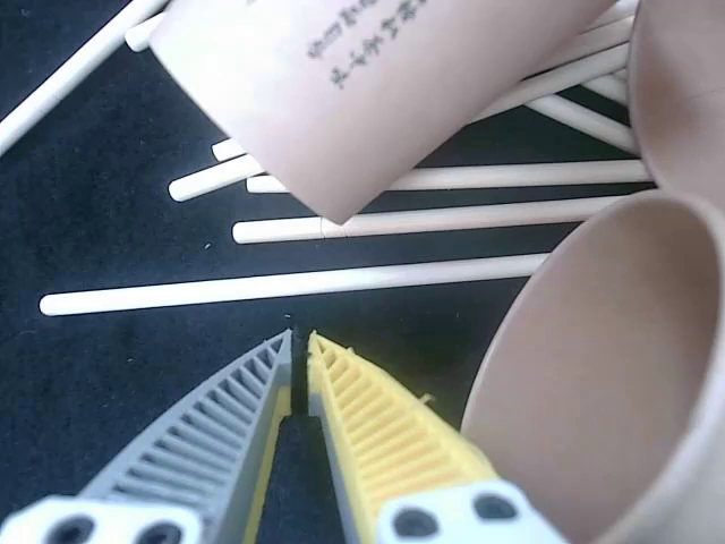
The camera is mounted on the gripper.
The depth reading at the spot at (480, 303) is 13.8 centimetres.
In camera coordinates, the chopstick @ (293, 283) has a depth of 13.9 centimetres.
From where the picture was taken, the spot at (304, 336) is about 14.1 centimetres away.
